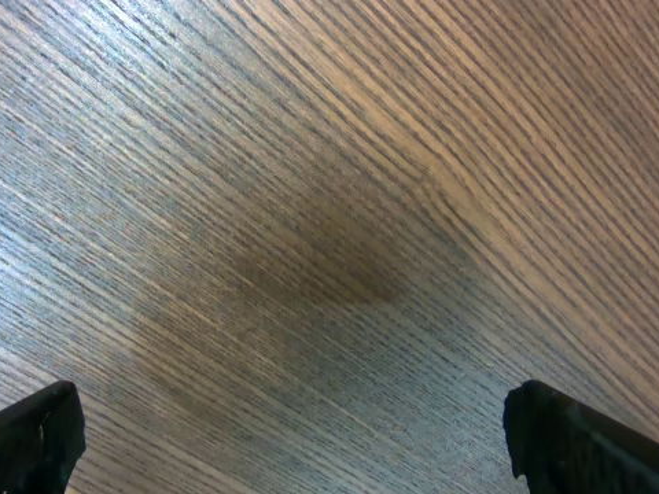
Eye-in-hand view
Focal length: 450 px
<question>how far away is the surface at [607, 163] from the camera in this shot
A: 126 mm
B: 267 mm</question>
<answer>A</answer>
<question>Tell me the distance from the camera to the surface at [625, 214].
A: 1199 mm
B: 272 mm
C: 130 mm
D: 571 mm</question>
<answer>C</answer>
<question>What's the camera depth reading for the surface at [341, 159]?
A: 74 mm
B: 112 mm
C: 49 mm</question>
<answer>B</answer>
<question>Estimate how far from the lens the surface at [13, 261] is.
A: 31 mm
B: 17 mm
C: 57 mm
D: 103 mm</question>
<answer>D</answer>
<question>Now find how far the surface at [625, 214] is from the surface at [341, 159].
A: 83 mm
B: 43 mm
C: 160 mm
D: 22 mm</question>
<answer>A</answer>
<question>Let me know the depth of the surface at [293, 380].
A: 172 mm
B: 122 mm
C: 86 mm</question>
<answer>B</answer>
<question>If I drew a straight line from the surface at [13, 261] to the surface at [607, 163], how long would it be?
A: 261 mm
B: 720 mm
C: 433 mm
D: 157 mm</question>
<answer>D</answer>
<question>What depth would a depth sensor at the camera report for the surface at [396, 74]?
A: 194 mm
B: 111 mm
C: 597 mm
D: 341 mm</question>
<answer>B</answer>
